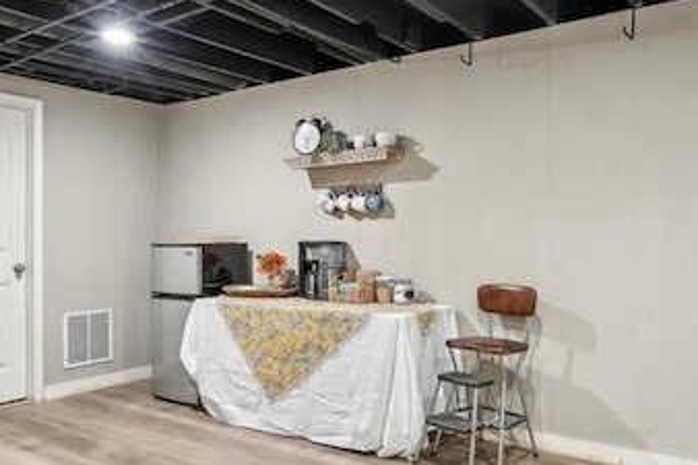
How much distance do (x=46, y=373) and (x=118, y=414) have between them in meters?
0.82

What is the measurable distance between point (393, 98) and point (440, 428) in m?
2.09

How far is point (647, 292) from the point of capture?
3.21 meters

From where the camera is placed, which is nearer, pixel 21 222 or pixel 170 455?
pixel 170 455

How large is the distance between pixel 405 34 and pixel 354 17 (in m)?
0.56

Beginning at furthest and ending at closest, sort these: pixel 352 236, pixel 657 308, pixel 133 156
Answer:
pixel 133 156 → pixel 352 236 → pixel 657 308

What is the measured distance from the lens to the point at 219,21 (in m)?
3.62

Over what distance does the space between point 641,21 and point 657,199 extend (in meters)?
0.92

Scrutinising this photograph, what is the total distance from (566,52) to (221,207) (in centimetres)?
282

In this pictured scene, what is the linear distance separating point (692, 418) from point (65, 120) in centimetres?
458

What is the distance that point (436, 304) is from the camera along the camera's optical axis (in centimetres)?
383

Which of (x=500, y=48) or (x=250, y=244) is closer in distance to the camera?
(x=500, y=48)

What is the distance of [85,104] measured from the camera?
490 centimetres

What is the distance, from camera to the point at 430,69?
12.9ft

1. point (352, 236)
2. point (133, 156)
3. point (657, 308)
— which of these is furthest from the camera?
point (133, 156)

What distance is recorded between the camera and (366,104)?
4220mm

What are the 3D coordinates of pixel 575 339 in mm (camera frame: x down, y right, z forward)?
(588, 1228, 3400)

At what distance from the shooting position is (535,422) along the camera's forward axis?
3501 millimetres

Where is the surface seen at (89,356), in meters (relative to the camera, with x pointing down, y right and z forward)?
(0.99, -2.08, 4.86)

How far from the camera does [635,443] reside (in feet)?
10.6

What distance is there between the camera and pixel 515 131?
363cm

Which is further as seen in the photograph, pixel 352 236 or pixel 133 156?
pixel 133 156

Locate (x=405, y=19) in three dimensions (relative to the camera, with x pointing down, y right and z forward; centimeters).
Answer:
(-127, 33, 376)
